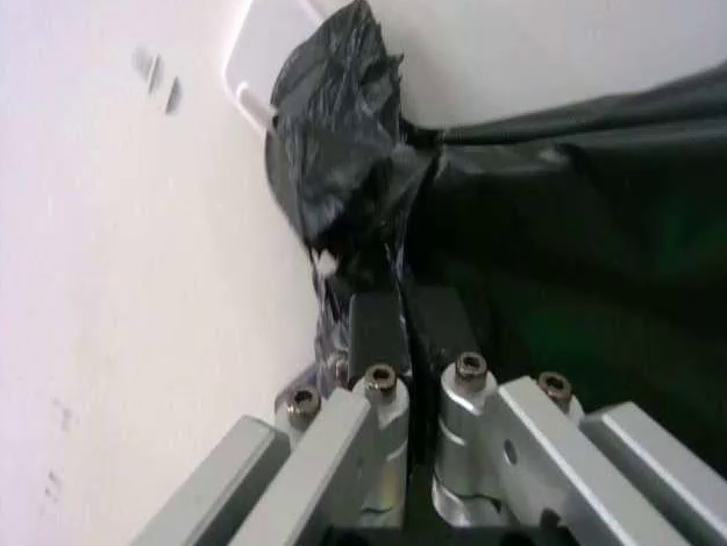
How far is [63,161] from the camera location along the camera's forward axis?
0.773 feet

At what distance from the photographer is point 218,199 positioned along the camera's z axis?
209mm

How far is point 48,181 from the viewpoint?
0.806ft

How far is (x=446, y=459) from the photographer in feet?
0.304

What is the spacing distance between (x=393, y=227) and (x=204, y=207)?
13.2 centimetres

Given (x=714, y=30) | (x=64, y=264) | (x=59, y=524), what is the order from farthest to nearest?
(x=59, y=524) > (x=64, y=264) > (x=714, y=30)

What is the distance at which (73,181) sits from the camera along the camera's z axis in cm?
23.8

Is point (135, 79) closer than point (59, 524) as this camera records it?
Yes

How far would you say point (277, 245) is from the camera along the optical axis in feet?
0.680

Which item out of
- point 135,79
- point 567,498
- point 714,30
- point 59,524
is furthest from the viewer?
point 59,524

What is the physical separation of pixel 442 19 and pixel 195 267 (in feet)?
0.568

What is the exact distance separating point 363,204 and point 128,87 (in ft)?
0.525

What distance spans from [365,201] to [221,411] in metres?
0.198

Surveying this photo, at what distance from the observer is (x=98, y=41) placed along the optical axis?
199 millimetres

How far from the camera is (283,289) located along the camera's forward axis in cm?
21.6

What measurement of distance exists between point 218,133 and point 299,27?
2.46 inches

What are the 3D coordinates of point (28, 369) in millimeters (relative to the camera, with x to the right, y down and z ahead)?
(-300, 65, 332)

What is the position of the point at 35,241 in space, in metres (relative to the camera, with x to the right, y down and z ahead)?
(-0.239, -0.017, 0.270)

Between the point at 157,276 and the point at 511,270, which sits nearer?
the point at 511,270

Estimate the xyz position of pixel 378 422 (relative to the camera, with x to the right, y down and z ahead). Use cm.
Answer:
(0.3, 2.5, 8.3)

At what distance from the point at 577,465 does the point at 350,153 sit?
0.294ft

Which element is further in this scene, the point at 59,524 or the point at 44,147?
the point at 59,524

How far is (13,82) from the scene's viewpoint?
0.226 m
